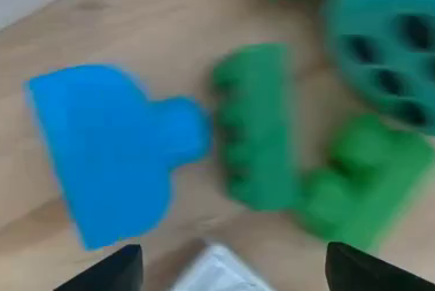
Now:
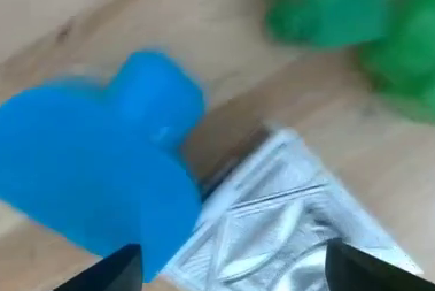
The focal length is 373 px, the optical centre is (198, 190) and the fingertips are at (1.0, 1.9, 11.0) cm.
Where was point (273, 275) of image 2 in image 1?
out of view
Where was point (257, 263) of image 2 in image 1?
out of view
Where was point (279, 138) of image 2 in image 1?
[216, 250]
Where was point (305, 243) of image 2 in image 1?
out of view
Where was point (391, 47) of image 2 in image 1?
[307, 205]
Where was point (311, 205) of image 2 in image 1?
out of view
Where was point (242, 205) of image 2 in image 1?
out of view
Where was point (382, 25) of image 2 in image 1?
[297, 195]
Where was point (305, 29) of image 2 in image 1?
[250, 197]
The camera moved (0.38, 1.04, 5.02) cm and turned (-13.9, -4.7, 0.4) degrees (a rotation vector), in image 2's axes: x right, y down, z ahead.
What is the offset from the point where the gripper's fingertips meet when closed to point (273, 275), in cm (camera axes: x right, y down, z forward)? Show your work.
Match in image 1: out of view, so can't triangulate
Estimated depth: about 16.0 cm
Right of the camera = (x - centre x) * depth / focal length = (273 - 198) * 16.0 / 373 = 3.2 cm
Down from the camera = (y - centre y) * depth / focal length = (275 - 190) * 16.0 / 373 = 3.6 cm
Offset = (right, down, depth) - fingertips = (3.2, 3.6, 16.0) - (1.0, 1.9, 11.0) = (2.2, 1.7, 5.0) cm
Would the fingertips close on that exact spot? no
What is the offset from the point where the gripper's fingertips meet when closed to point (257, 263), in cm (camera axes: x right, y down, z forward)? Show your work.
Match in image 1: out of view, so can't triangulate
Estimated depth: about 15.6 cm
Right of the camera = (x - centre x) * depth / focal length = (257 - 198) * 15.6 / 373 = 2.5 cm
Down from the camera = (y - centre y) * depth / focal length = (263 - 190) * 15.6 / 373 = 3.1 cm
Offset = (right, down, depth) - fingertips = (2.5, 3.1, 15.6) - (1.0, 1.9, 11.0) = (1.5, 1.2, 4.6) cm
Would the fingertips close on that exact spot? no
